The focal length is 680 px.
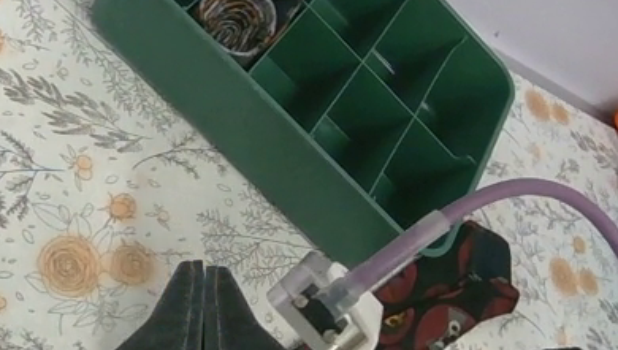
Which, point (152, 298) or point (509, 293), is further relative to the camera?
point (509, 293)

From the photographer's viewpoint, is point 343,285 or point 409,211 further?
point 409,211

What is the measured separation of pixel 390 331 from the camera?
518mm

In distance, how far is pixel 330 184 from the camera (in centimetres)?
46.5

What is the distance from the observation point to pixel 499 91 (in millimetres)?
617

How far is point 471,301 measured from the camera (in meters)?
0.588

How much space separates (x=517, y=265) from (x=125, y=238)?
1.290 ft

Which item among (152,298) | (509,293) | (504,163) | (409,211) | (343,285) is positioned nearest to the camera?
(343,285)

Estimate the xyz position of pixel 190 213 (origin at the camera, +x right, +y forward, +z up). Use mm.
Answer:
(-83, 467, -26)

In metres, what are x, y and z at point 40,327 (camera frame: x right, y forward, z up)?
(-0.155, 0.374, -0.088)

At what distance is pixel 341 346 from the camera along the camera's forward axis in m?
0.283

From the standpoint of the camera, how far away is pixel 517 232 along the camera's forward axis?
2.246 feet

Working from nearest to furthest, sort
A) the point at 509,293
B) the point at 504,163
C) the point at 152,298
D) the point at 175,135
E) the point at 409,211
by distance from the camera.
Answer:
the point at 152,298 < the point at 175,135 < the point at 409,211 < the point at 509,293 < the point at 504,163

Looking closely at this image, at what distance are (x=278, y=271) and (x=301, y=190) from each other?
2.42 inches

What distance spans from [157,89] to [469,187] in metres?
0.241

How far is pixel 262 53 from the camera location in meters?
0.473

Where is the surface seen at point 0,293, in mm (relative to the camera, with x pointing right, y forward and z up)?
(-176, 368, -68)

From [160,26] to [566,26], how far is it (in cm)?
51.2

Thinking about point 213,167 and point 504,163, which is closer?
point 213,167

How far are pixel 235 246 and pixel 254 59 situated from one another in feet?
0.429

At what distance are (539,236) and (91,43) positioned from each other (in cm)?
47.1

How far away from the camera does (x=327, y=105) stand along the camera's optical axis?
0.495 metres

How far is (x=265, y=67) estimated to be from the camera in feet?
1.833
